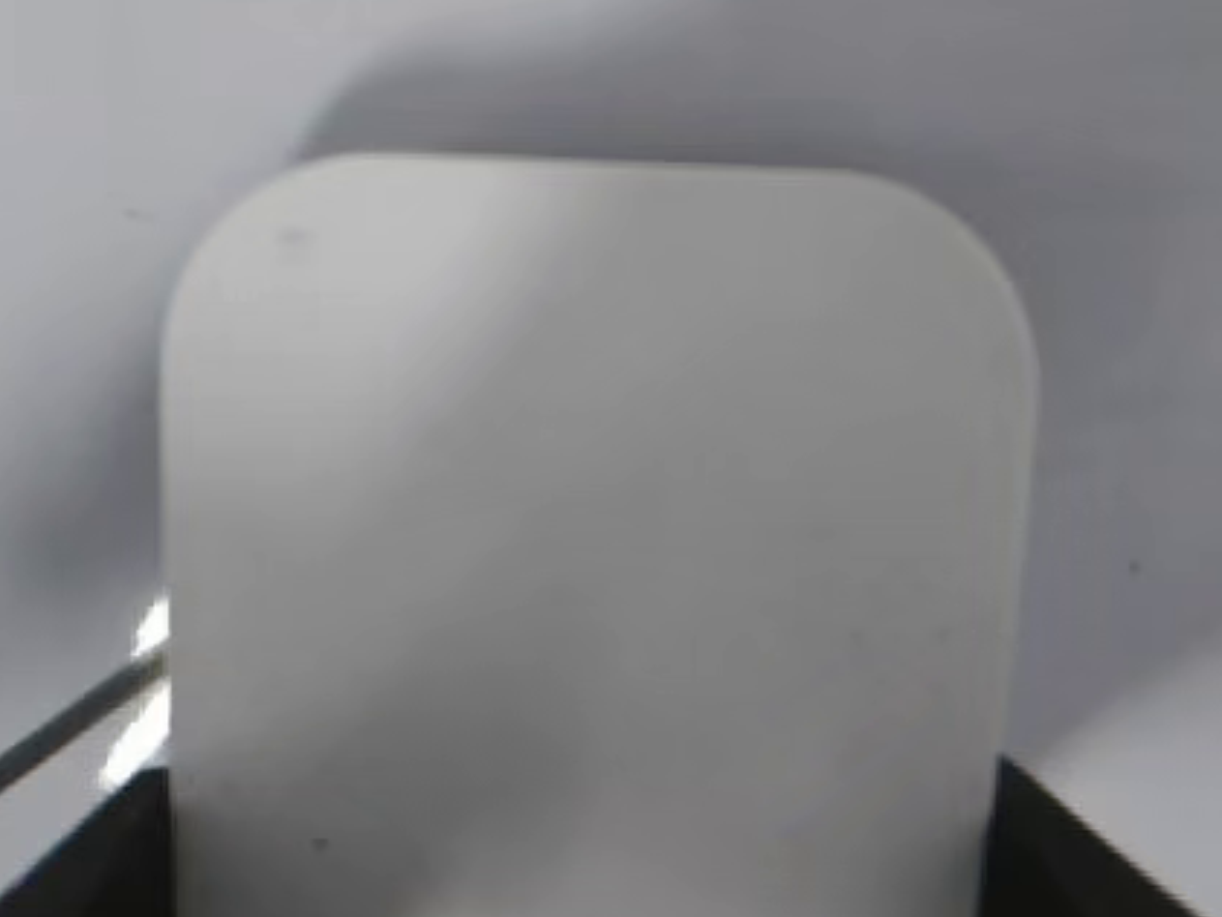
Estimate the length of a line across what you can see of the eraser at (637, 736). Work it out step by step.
Real size ~ 6.3 cm
Opposite edges: (173, 726), (1000, 744)
Apparent size = sqrt((1000 - 173)**2 + (744 - 726)**2) = 827 px
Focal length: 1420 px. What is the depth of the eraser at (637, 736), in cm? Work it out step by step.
Distance from the camera = focal length * real size / apparent size = 1420 * 6.3 / 827 = 10.8 cm
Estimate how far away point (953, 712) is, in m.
0.107
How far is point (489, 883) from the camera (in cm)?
11.3
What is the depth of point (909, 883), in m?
0.108
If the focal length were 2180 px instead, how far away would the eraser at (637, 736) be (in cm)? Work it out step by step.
Distance from the camera = focal length * real size / apparent size = 2180 * 6.3 / 827 = 16.6 cm
